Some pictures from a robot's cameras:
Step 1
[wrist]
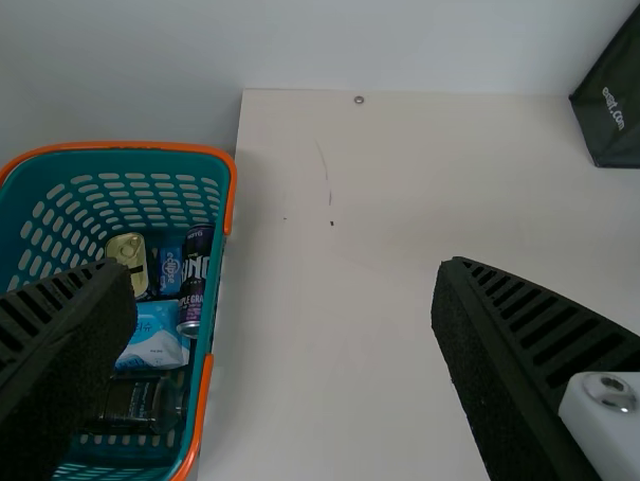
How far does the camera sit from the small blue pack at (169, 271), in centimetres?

Roughly 59.5 cm

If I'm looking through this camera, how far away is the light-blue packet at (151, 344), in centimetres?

Roughly 52.6 cm

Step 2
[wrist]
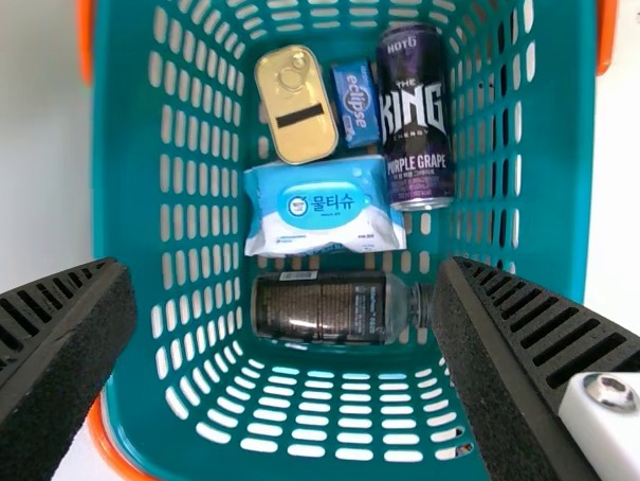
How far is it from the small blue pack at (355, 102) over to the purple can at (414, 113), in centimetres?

Roughly 6.5 cm

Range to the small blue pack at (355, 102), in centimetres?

Roughly 38.1 cm

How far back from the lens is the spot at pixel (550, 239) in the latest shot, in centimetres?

Roughly 22.3 cm

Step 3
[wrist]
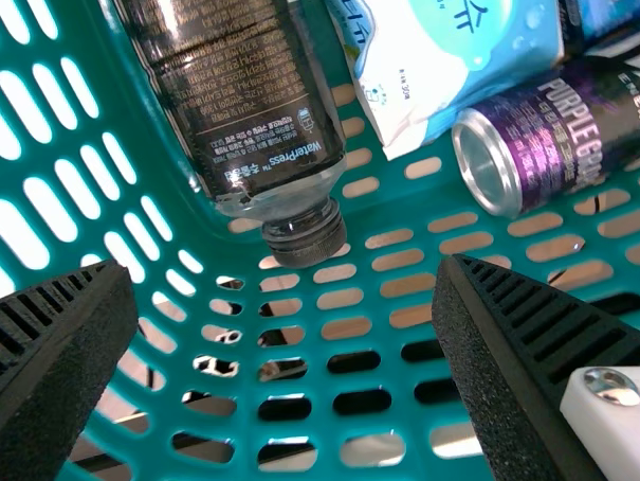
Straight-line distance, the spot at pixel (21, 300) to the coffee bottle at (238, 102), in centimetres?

Roughly 9.2 cm

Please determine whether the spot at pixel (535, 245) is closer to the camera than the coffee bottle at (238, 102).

No

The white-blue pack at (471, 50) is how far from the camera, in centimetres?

Roughly 16.7 cm

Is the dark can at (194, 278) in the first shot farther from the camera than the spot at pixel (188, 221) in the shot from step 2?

Yes

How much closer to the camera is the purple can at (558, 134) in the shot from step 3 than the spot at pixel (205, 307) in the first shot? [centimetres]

21.8 cm

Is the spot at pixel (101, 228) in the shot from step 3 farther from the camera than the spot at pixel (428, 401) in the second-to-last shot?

No

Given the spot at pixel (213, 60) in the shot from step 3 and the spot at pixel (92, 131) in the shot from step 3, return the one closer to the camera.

The spot at pixel (213, 60) in the shot from step 3

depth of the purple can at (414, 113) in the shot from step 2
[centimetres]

Roughly 34.0 cm

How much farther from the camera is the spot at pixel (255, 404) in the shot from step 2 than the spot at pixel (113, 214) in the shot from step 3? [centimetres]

16.5 cm

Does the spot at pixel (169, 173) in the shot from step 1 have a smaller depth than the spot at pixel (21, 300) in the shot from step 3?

No

